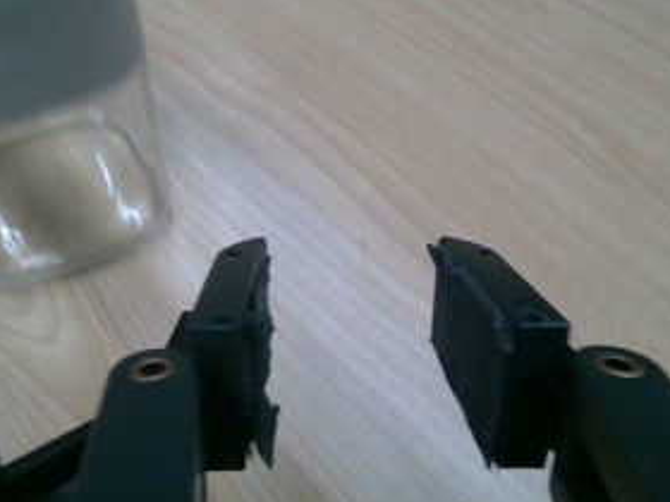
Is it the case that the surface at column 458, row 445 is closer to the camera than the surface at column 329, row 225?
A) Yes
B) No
A
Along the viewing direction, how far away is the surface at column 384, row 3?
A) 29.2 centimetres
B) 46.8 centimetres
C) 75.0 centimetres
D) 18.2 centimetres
A
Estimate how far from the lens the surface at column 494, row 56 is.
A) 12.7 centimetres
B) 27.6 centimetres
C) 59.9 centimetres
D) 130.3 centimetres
B
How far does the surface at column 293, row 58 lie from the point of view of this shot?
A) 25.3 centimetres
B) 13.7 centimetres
A
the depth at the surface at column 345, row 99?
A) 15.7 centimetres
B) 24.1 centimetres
B
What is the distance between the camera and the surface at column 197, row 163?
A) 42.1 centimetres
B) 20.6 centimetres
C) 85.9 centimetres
B
